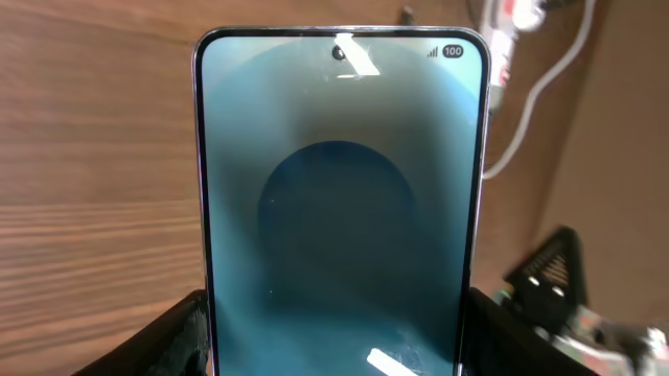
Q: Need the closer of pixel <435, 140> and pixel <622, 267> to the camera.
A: Looks like pixel <435, 140>.
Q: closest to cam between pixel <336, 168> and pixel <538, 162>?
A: Pixel <336, 168>, I think.
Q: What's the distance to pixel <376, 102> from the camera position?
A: Its depth is about 80 mm.
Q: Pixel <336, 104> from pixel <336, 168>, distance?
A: Approximately 15 mm.
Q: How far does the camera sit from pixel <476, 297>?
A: It's 86 mm away.
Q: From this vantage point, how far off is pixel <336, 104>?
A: Looks like 81 mm.
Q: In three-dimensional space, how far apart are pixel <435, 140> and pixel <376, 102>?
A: Roughly 17 mm in a straight line.
